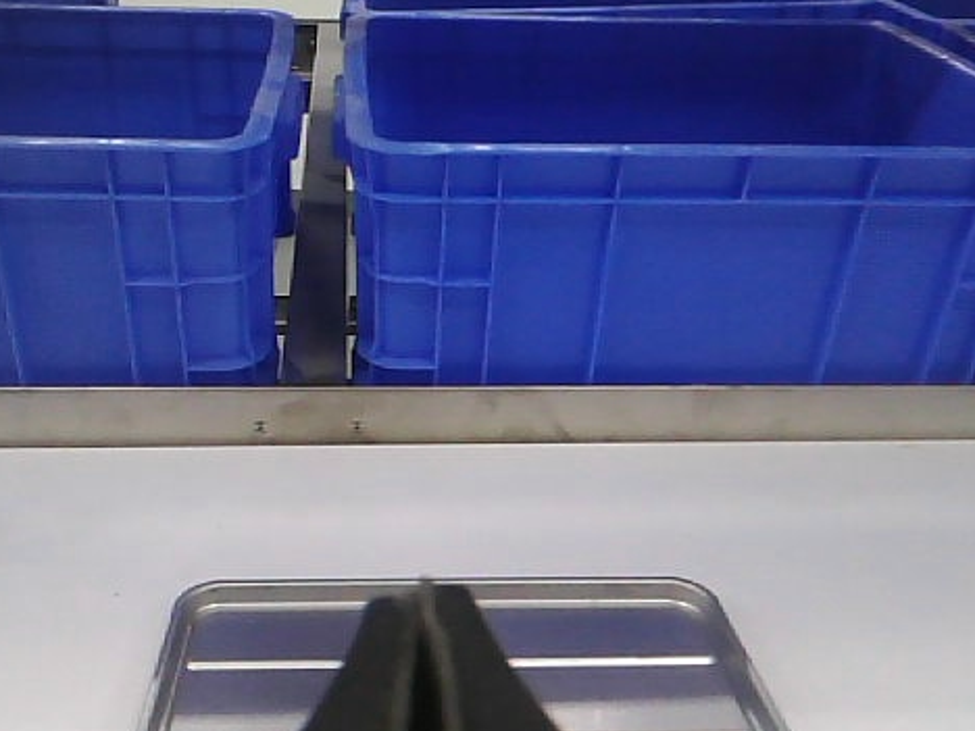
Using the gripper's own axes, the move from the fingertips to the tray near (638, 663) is 9.3 cm right, 17.8 cm down and 24.9 cm forward.
